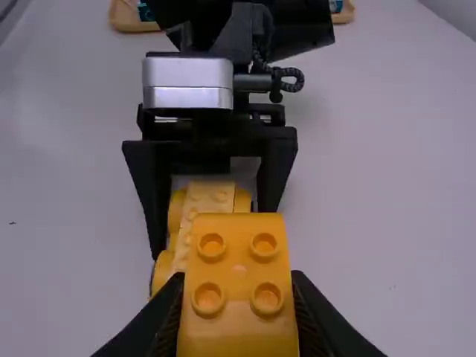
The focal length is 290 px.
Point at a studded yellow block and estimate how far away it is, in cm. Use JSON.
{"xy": [239, 303], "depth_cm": 8.1}
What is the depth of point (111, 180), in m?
0.25
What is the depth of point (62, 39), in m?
0.40
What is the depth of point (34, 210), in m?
0.23
